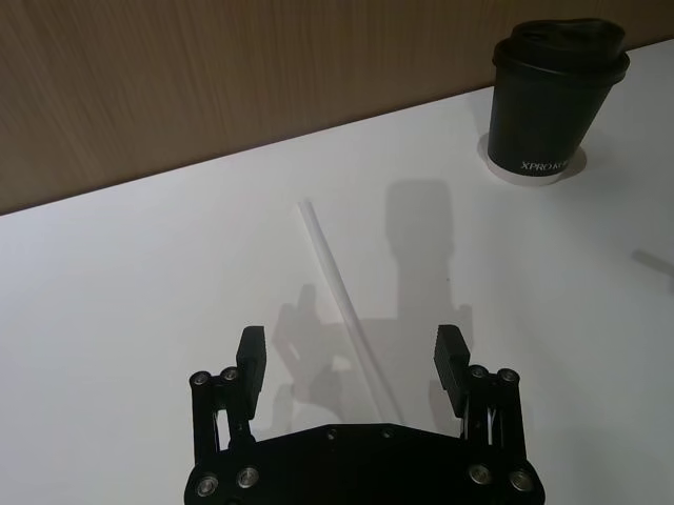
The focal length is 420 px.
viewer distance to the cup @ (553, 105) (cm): 27.9
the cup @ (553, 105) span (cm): 11.0
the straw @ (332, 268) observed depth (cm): 28.4
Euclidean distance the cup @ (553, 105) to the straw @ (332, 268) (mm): 187
